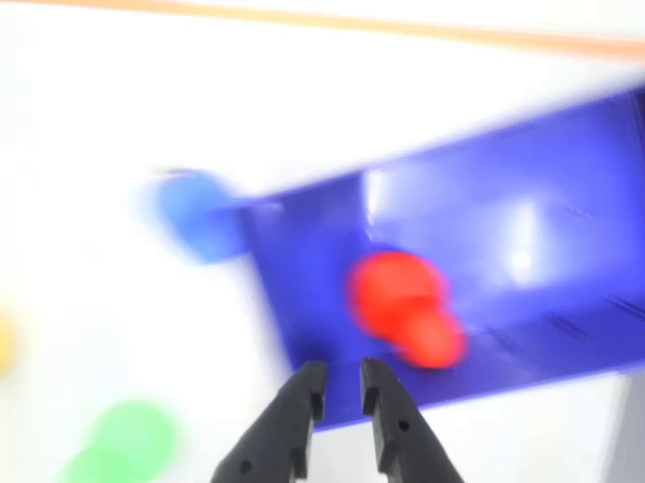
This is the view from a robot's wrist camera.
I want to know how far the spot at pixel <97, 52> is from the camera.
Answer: 23.9 cm from the camera.
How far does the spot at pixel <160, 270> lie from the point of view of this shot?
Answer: Close to 24.0 cm.
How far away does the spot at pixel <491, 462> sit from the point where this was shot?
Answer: About 21.4 cm.
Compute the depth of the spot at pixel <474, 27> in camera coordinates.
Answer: Its depth is about 20.4 cm.
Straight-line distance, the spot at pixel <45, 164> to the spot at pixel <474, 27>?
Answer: Roughly 29.4 cm in a straight line.
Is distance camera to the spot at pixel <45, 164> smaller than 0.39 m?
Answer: Yep
